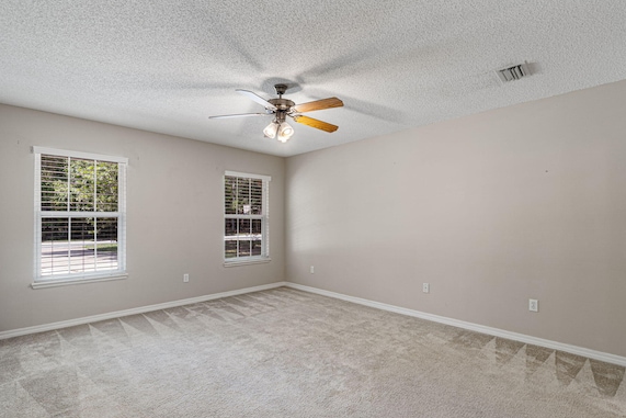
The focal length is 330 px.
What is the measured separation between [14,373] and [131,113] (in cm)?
279

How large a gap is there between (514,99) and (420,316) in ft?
9.11

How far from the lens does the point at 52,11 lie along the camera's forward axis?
205cm

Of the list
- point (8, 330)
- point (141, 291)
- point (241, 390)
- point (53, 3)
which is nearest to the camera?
point (53, 3)

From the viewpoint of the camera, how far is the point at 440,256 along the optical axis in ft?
13.9

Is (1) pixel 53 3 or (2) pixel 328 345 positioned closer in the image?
(1) pixel 53 3

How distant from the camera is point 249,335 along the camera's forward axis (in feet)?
12.0

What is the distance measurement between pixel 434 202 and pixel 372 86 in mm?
1881

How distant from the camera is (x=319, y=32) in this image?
2252 mm

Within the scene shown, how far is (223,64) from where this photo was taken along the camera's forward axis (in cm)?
269

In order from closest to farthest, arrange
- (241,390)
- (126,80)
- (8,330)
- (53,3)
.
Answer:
(53,3)
(241,390)
(126,80)
(8,330)

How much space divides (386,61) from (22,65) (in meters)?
2.94

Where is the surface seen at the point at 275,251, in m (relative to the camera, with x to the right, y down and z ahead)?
(-0.71, 0.82, 6.28)

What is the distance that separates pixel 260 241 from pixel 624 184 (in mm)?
5013

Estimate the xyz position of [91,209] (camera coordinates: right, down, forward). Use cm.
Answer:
(-280, 1, 422)

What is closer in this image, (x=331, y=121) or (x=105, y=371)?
(x=105, y=371)

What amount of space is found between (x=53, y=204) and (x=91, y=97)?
57.3 inches

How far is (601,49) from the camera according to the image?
2477 millimetres

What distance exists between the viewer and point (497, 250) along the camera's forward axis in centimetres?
372

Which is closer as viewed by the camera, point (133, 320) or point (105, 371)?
point (105, 371)

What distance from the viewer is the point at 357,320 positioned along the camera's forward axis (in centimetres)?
420

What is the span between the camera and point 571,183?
3.24 m

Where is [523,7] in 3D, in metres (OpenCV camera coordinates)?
(1.24, -1.18, 1.99)
